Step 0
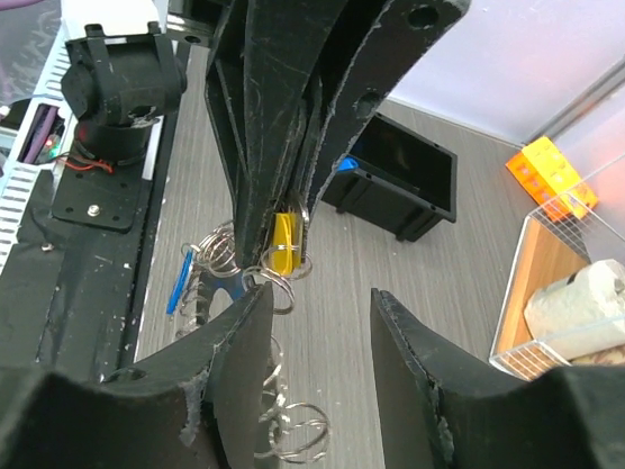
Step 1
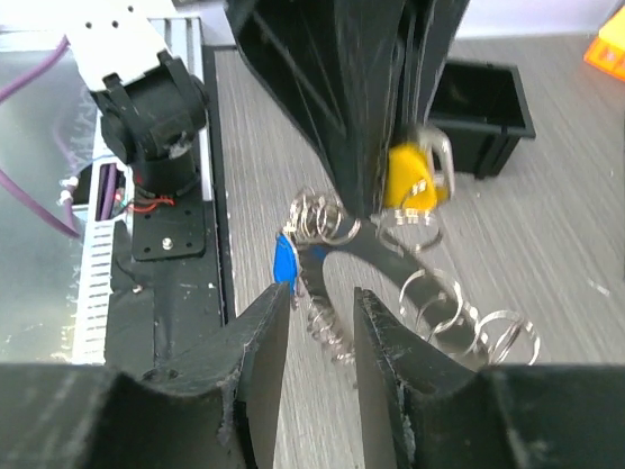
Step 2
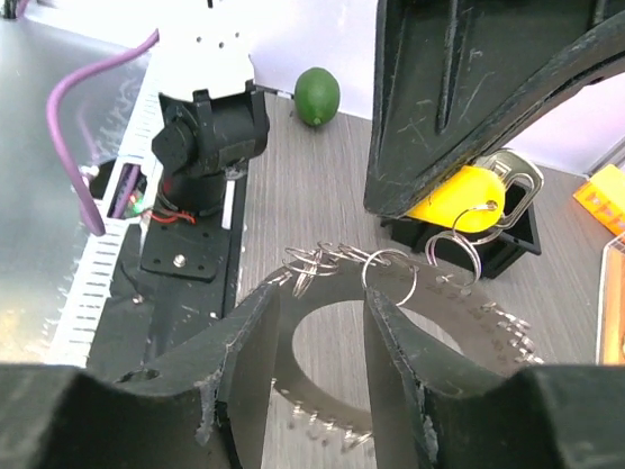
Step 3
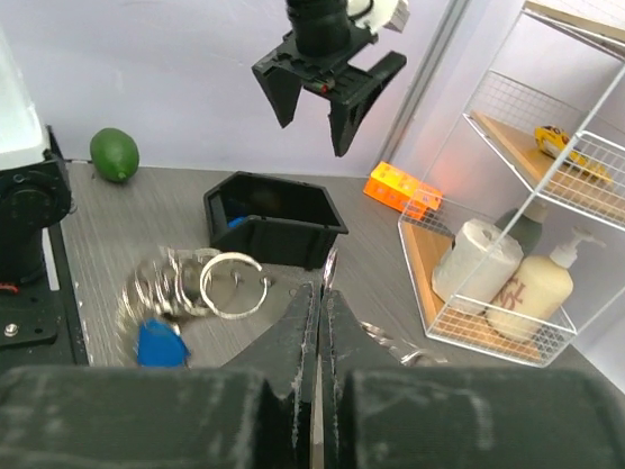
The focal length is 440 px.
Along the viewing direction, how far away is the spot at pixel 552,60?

~746 millimeters

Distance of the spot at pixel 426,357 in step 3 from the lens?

~568 millimeters

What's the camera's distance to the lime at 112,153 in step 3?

~619 millimeters

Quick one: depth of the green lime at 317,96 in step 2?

~589 millimeters

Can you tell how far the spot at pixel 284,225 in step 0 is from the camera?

~150 millimeters

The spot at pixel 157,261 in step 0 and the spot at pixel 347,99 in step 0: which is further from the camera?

the spot at pixel 157,261 in step 0

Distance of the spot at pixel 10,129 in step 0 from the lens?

~439 millimeters

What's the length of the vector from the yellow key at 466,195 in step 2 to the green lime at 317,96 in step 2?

~476 millimeters

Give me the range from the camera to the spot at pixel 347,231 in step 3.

~604 millimeters

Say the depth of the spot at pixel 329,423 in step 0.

~409 millimeters

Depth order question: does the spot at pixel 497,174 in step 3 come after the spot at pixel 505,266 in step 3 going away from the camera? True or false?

true

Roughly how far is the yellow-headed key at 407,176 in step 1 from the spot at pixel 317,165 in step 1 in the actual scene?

~384 millimeters

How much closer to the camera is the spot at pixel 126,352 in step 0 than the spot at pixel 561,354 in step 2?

126 millimeters

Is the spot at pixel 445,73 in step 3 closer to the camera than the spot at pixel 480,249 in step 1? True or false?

false

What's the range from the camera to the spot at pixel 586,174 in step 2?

~880 millimeters

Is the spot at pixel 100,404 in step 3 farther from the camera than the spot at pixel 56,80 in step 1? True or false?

false

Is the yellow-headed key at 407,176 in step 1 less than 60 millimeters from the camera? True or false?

false

